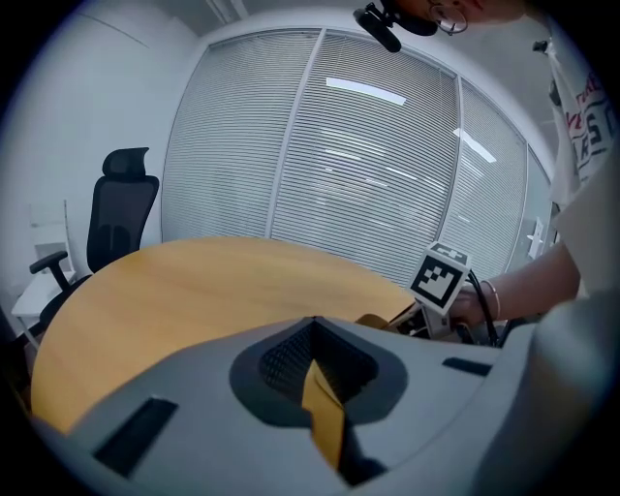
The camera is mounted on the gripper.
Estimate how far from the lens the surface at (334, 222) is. 760 millimetres
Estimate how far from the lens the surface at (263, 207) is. 772 millimetres
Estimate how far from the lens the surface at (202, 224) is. 823 millimetres
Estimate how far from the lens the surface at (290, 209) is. 764 millimetres
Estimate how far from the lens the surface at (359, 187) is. 697 millimetres
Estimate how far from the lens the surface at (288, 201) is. 753 millimetres
